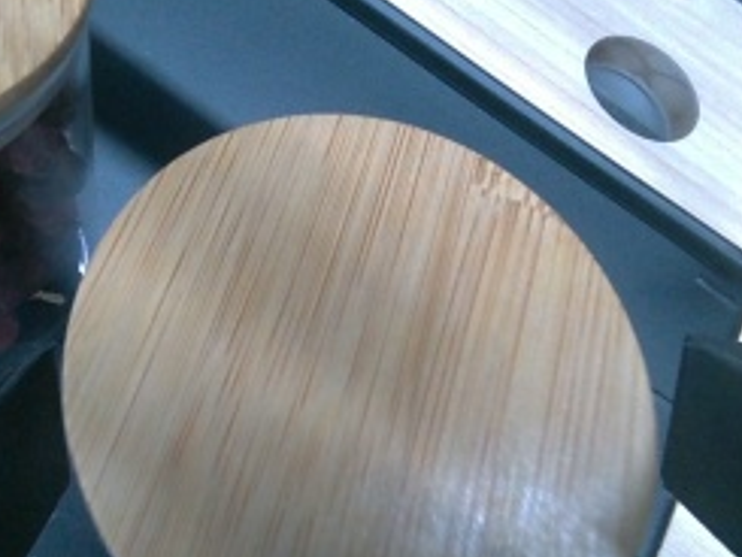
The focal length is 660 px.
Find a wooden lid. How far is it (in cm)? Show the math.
Pixel: (358, 392)
Opposite edges: (65, 395), (649, 395)
Apparent size = 649 - 65 = 584 px
Actual size ~ 6.7 cm
Depth = focal length * actual size / apparent size = 660 * 6.7 / 584 = 7.6 cm
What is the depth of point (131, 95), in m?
0.182
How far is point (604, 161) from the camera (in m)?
0.209
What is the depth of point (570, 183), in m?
0.210
